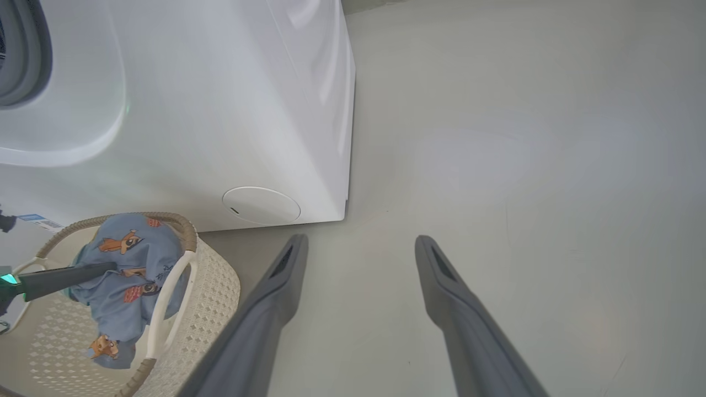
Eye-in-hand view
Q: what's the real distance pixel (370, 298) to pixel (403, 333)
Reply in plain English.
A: Looks like 2.2 inches.
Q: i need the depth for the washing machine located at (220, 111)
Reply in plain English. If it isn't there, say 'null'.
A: Somewhere near 9.3 inches.
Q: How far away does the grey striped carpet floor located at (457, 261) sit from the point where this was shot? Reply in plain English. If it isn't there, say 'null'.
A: null
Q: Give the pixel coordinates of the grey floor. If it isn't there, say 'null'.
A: (524, 137)
